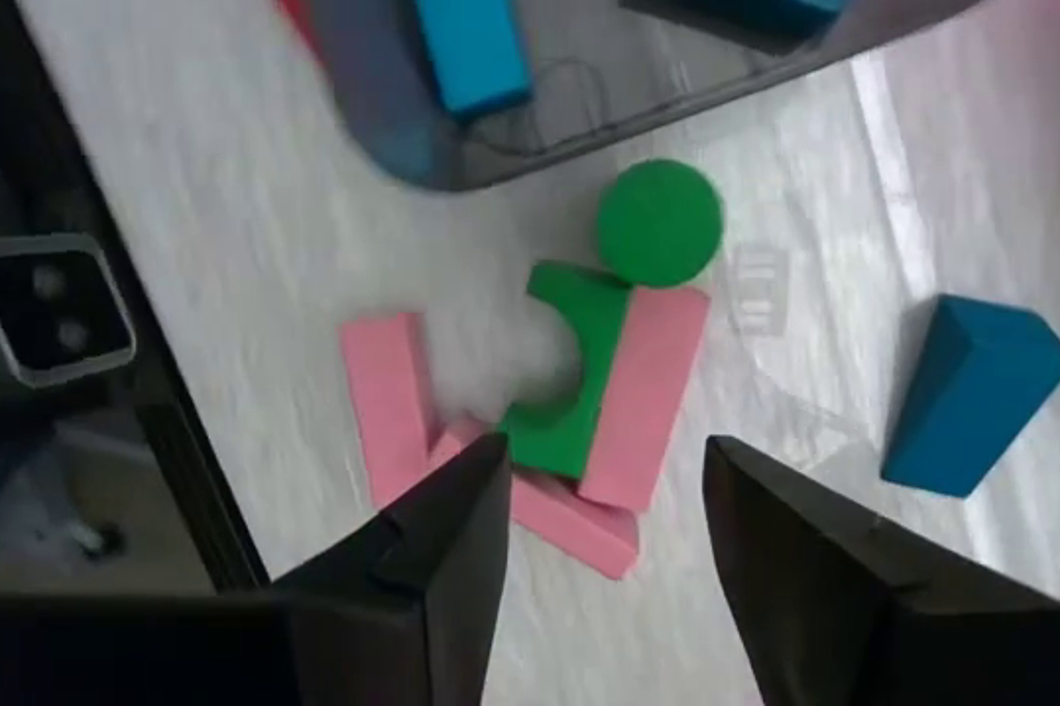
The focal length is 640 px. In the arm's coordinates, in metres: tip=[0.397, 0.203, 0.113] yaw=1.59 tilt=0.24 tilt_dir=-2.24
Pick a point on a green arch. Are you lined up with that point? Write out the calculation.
Green arch: at (606, 349)
Where the gripper would land: (643, 351)
Gap right in the image ≈ -0.011 m
Gap up in the image ≈ 0.001 m
Image right, in the arm's axes = (cos(yaw), sin(yaw)) = (cos(1.59), sin(1.59)) = (-0.019, 1.000)
Image up, in the arm's axes = (-sin(yaw), cos(yaw)) = (-1.000, -0.019)
Move = gap right × image right + gap up × image up = -0.011 × (-0.019, 1.000) + 0.001 × (-1.000, -0.019) = (-0.001, -0.011) m
New position = tip + move = (0.397, 0.203) + (-0.001, -0.011) = (0.396, 0.192) m
Length of the move = √((-0.001)² + (-0.011)²) = 0.011 m
Lined up (within 0.02 m)? 0.011 < 0.02, so yes
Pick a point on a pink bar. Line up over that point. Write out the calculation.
Pink bar: at (644, 396)
Where the gripper would land: (643, 351)
Gap right in the image ≈ 0.000 m
Gap up in the image ≈ -0.015 m
Image right, in the arm's axes = (cos(yaw), sin(yaw)) = (cos(1.59), sin(1.59)) = (-0.019, 1.000)
Image up, in the arm's axes = (-sin(yaw), cos(yaw)) = (-1.000, -0.019)
Move = gap right × image right + gap up × image up = 0.000 × (-0.019, 1.000) + (-0.015) × (-1.000, -0.019) = (0.015, 0.000) m
New position = tip + move = (0.397, 0.203) + (0.015, 0.000) = (0.412, 0.203) m
Length of the move = √(0.015² + 0.000²) = 0.015 m
Lined up before moving (within 0.02 m)? 0.015 < 0.02, so yes
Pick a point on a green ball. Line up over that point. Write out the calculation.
Green ball: at (659, 217)
Where the gripper would land: (643, 351)
Gap right in the image ≈ 0.005 m
Gap up in the image ≈ 0.040 m
Image right, in the arm's axes = (cos(yaw), sin(yaw)) = (cos(1.59), sin(1.59)) = (-0.019, 1.000)
Image up, in the arm's axes = (-sin(yaw), cos(yaw)) = (-1.000, -0.019)
Move = gap right × image right + gap up × image up = 0.005 × (-0.019, 1.000) + 0.040 × (-1.000, -0.019) = (-0.040, 0.004) m
New position = tip + move = (0.397, 0.203) + (-0.040, 0.004) = (0.357, 0.207) m
Length of the move = √((-0.040)² + 0.004²) = 0.040 m
Lined up before moving (within 0.02 m)? 0.040 ≥ 0.02, so no
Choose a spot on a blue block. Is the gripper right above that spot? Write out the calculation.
Blue block: at (972, 386)
Where the gripper would land: (643, 351)
Gap right in the image ≈ 0.097 m
Gap up in the image ≈ -0.009 m
Image right, in the arm's axes = (cos(yaw), sin(yaw)) = (cos(1.59), sin(1.59)) = (-0.019, 1.000)
Image up, in the arm's axes = (-sin(yaw), cos(yaw)) = (-1.000, -0.019)
Move = gap right × image right + gap up × image up = 0.097 × (-0.019, 1.000) + (-0.009) × (-1.000, -0.019) = (0.007, 0.097) m
New position = tip + move = (0.397, 0.203) + (0.007, 0.097) = (0.404, 0.300) m
Length of the move = √(0.007² + 0.097²) = 0.097 m
Lined up (within 0.02 m)? 0.097 ≥ 0.02, so no
